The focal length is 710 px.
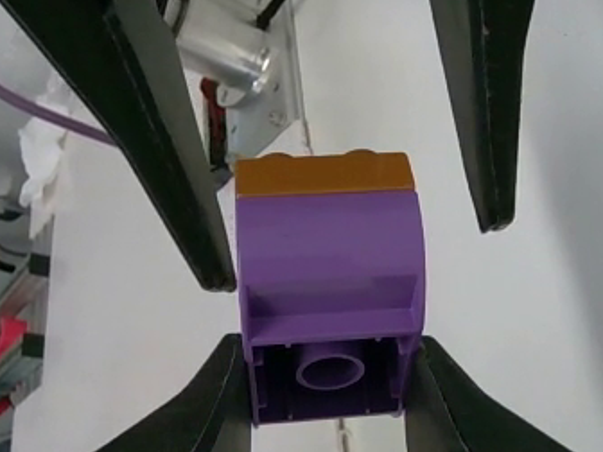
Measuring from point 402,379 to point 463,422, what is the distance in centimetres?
3.8

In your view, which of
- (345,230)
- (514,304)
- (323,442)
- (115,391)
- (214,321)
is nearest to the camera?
(345,230)

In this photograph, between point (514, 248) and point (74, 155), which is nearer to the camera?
point (514, 248)

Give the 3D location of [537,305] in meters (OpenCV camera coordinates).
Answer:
(0.108, 0.037, 0.317)

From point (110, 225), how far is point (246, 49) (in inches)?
12.42

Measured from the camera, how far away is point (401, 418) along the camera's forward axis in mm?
369

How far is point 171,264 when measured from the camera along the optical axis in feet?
2.085

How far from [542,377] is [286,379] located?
0.204m

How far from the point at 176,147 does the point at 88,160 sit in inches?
31.68

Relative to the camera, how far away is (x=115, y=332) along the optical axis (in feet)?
2.308

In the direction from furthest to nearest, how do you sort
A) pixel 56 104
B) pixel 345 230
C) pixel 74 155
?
1. pixel 56 104
2. pixel 74 155
3. pixel 345 230

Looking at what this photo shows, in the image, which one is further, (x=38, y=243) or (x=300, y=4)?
(x=38, y=243)

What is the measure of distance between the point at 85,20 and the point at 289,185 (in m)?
0.043

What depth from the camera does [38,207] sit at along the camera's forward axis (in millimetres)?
1007

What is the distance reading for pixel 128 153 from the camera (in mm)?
133

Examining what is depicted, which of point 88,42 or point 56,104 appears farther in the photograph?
point 56,104

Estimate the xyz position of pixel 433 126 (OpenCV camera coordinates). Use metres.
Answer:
(0.076, -0.057, 0.404)

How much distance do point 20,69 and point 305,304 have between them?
1.055 metres

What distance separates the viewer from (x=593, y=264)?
0.980ft

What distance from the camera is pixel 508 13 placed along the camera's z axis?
12.2cm

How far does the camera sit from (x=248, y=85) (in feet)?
1.848

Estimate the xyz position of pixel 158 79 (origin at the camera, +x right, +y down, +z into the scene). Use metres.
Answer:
(-0.027, -0.028, 0.138)

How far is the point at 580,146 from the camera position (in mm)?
319
